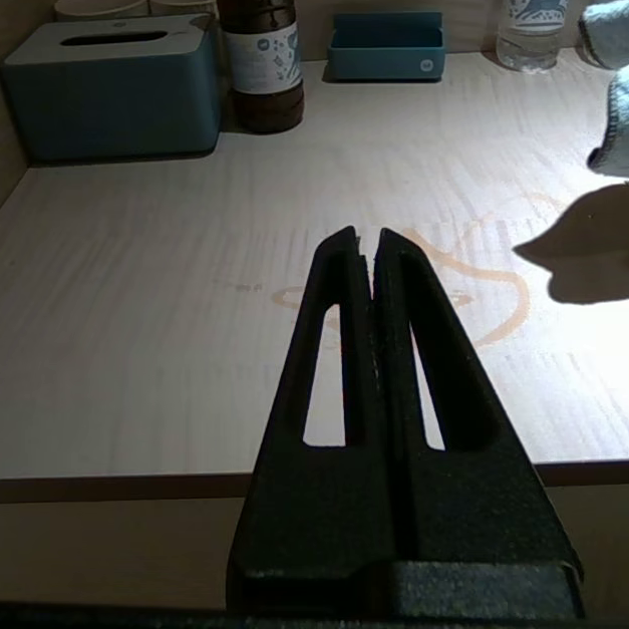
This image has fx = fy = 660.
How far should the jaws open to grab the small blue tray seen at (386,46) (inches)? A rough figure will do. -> 3 inches.
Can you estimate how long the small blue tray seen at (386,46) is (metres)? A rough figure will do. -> 0.12 metres.
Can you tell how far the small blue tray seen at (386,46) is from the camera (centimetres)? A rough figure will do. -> 67 centimetres.
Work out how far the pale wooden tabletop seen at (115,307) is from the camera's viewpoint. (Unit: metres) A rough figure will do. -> 0.42 metres.
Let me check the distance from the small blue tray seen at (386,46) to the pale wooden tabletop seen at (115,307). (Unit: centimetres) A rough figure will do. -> 42 centimetres.
